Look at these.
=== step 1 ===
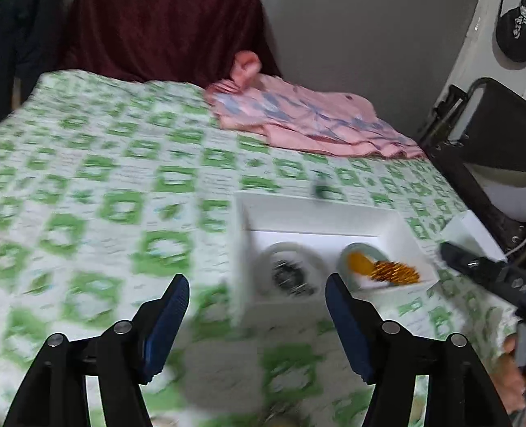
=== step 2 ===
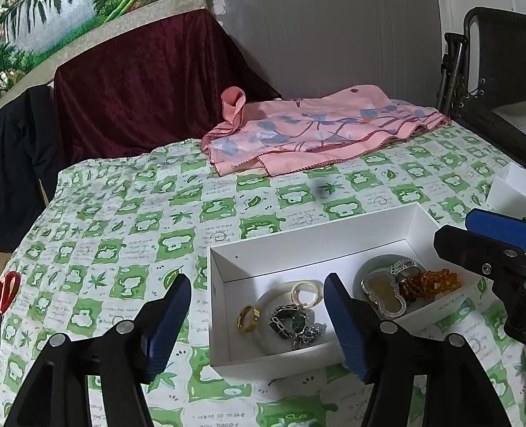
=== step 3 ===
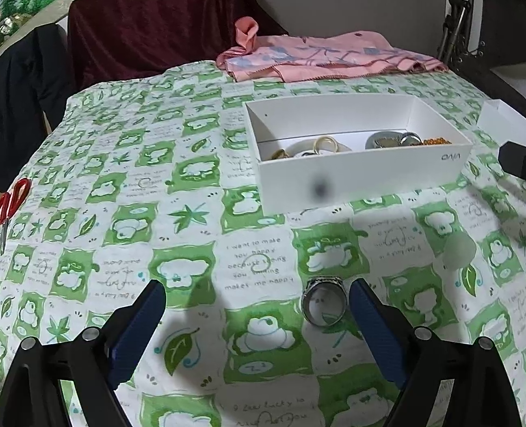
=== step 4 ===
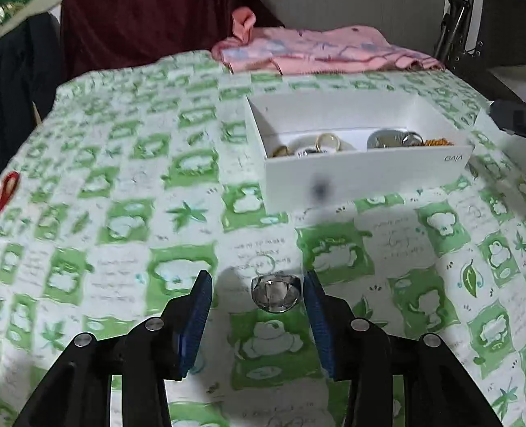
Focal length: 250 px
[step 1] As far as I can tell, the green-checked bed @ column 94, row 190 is 0.204 meters from the camera.
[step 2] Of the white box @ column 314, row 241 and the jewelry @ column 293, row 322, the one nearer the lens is the jewelry.
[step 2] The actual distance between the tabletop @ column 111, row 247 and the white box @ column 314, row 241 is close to 0.238 meters.
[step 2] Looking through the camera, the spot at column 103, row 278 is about 0.226 meters away.
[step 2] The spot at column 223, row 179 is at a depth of 0.348 meters.
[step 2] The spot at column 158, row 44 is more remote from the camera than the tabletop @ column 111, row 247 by 0.125 meters.
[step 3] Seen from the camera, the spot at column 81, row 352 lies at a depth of 0.053 meters.
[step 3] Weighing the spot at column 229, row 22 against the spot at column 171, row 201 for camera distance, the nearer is the spot at column 171, row 201.
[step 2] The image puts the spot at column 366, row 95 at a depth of 0.606 meters.
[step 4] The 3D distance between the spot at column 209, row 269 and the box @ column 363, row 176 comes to 0.114 meters.
